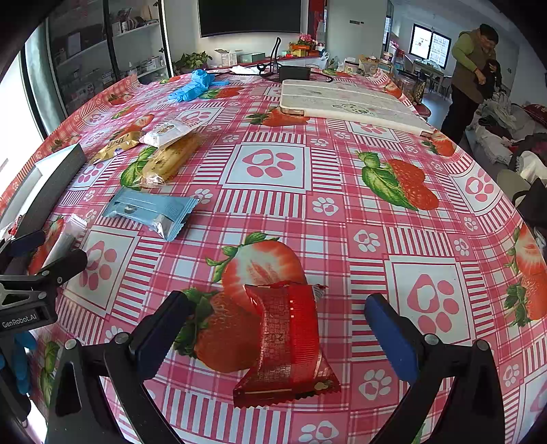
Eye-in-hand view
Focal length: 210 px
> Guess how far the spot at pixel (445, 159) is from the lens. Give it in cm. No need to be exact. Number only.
21
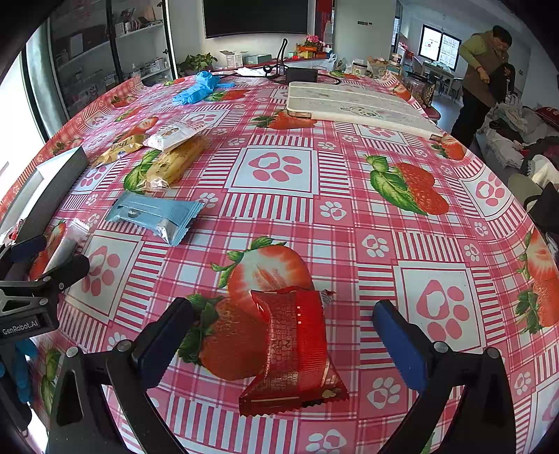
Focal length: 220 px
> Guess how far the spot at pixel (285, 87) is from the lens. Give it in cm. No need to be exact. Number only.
36
